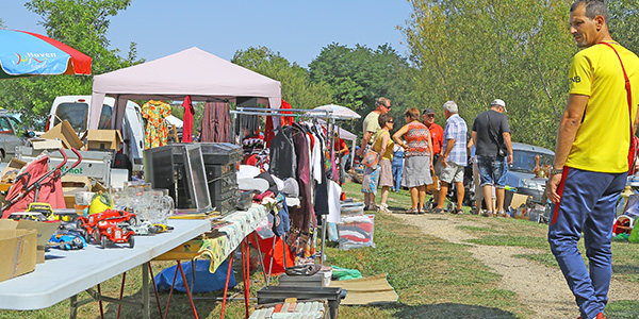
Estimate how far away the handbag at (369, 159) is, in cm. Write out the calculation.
Opposite edges: (370, 149), (370, 168)
Real span: about 30.8 cm
Apparent span = 168 - 149 = 19 px
Focal length: about 700 px
Distance from the camera = focal length * real span / apparent span = 700 * 30.8 / 19 = 1134.7 cm
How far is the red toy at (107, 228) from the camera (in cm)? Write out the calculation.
Opposite edges: (76, 222), (137, 221)
Real span: about 25.3 cm
Apparent span = sqrt((137 - 76)^2 + (222 - 221)^2) = 61 px
Distance from the camera = focal length * real span / apparent span = 700 * 25.3 / 61 = 290.3 cm
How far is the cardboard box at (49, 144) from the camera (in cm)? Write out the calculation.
Opposite edges: (31, 144), (62, 143)
Real span: about 29.0 cm
Apparent span = sqrt((62 - 31)^2 + (144 - 143)^2) = 31 px
Distance from the camera = focal length * real span / apparent span = 700 * 29.0 / 31 = 654.8 cm
